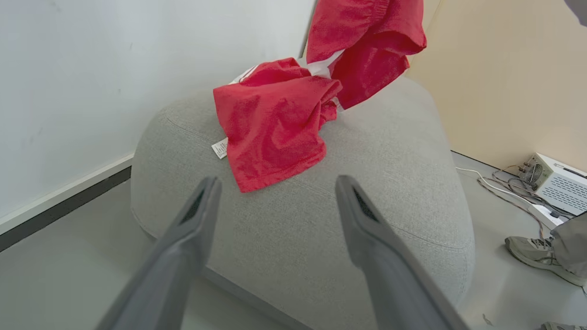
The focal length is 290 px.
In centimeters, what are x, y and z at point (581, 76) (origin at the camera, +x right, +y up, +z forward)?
(126.0, 38.6, 126.8)

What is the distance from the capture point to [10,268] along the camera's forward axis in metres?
0.460

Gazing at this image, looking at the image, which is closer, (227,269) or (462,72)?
(227,269)

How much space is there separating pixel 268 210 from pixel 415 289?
342 mm

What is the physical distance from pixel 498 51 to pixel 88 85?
159.3 centimetres

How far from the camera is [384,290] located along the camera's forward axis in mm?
71

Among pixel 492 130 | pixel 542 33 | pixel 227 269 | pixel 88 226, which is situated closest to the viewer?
pixel 227 269

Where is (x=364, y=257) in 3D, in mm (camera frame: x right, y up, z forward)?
(20, -26, 82)

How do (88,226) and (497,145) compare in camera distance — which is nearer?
(88,226)

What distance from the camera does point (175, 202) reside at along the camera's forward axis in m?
0.442

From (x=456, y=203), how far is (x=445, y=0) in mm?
1245

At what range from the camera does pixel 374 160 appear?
45.0cm

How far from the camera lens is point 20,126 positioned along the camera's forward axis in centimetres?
43.1

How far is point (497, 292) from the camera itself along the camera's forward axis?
2.666 feet

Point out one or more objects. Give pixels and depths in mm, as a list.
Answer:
- white wall (42, 55): 422 mm
- white box (566, 182): 1314 mm

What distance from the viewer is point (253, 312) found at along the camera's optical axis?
54.7 centimetres

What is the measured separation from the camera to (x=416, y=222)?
39.1 centimetres

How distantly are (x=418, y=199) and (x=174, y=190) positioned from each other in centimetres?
36.5
